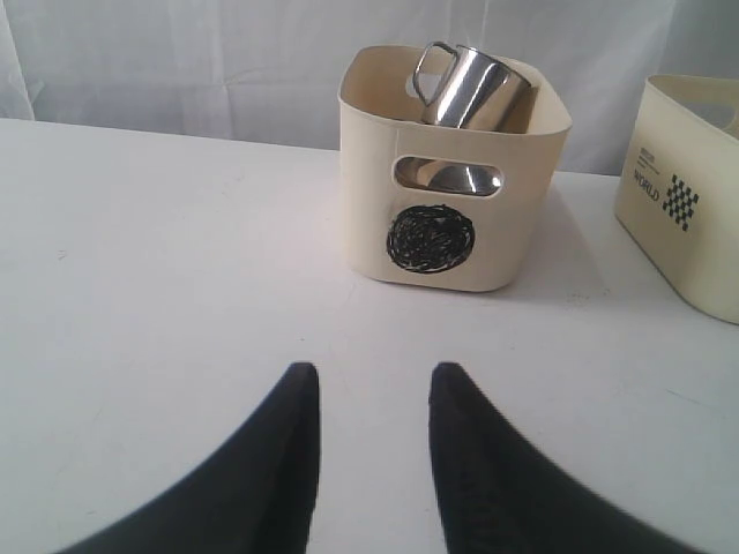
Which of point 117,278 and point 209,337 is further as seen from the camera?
point 117,278

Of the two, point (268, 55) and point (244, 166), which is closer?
point (244, 166)

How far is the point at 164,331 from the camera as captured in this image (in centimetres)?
39.9

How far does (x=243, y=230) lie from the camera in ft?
1.76

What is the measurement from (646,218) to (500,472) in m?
0.54

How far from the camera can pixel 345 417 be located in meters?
0.35

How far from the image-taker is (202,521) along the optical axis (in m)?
0.07

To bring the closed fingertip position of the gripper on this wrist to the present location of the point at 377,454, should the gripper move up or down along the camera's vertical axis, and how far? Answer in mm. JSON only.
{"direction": "down", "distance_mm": 83}

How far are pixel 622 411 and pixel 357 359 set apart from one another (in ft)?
0.58

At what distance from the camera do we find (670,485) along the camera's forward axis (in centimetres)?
32.5

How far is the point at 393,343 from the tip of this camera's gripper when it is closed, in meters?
0.29

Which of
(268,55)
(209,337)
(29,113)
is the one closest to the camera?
(209,337)

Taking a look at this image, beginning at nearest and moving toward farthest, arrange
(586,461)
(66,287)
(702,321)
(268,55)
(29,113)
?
(586,461) < (66,287) < (702,321) < (268,55) < (29,113)

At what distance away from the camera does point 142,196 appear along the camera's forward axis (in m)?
0.58

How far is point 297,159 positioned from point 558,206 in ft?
1.02

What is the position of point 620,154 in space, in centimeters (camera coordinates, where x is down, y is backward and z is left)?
(-12.7, -74.7, -33.0)

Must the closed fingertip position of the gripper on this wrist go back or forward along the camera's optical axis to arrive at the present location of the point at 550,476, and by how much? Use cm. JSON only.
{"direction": "back", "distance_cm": 4.3}

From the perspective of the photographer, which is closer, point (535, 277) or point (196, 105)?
point (535, 277)

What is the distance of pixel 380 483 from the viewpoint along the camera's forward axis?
30.8 centimetres

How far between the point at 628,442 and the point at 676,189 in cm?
25.1

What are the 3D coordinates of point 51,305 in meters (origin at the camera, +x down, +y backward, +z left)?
(0.039, -0.415, 0.228)

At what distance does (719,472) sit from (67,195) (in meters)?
0.58

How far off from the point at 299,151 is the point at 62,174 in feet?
0.87

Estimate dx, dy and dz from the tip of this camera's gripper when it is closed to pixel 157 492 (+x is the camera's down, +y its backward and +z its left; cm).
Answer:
(9.1, -17.4, 10.9)

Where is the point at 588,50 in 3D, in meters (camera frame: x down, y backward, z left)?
(-0.242, -0.690, -0.265)

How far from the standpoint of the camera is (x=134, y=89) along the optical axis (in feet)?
2.46

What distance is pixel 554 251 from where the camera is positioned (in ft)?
1.82
